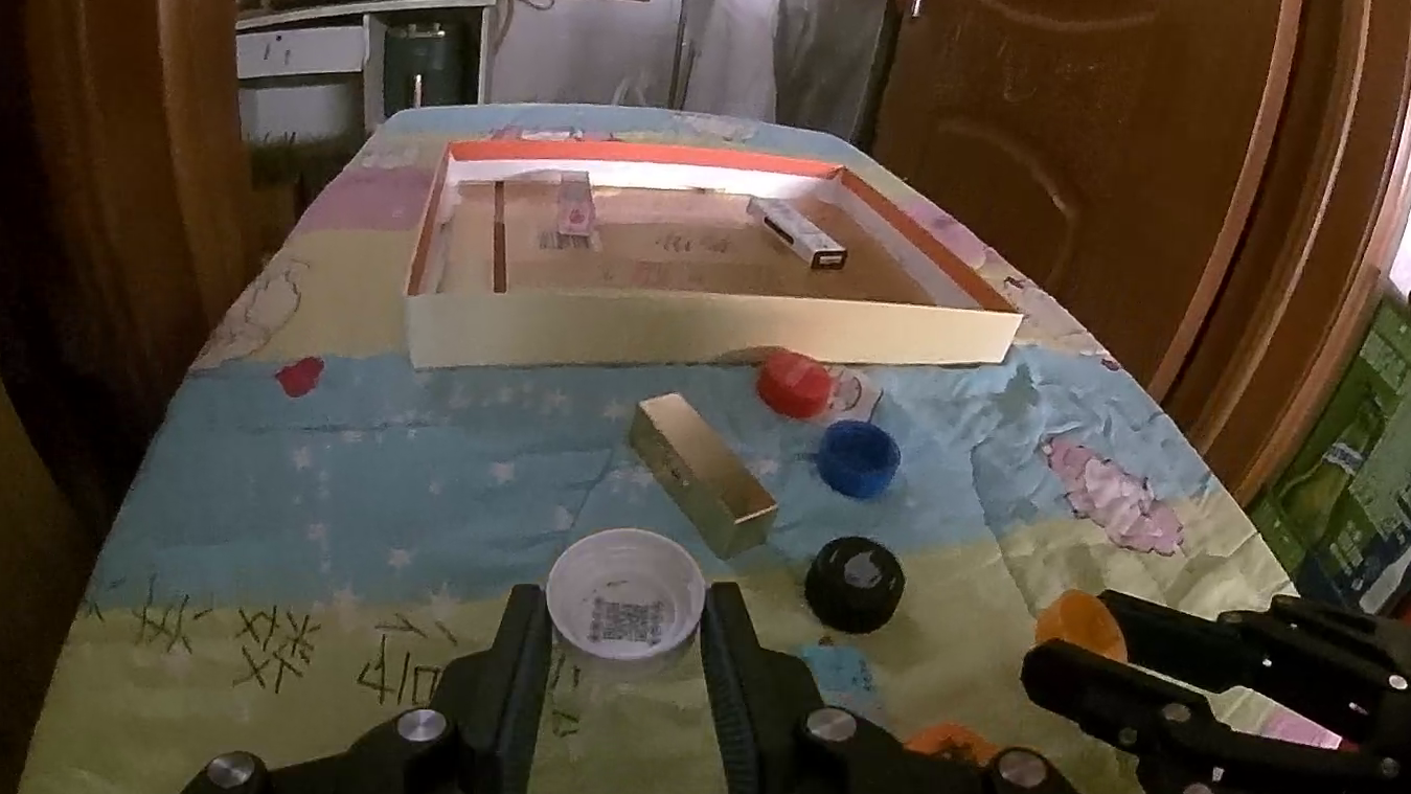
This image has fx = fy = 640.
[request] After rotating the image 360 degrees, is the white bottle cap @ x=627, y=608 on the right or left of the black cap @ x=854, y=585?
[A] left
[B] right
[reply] [A] left
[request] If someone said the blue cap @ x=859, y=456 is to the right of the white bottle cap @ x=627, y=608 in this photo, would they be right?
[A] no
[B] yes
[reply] [B] yes
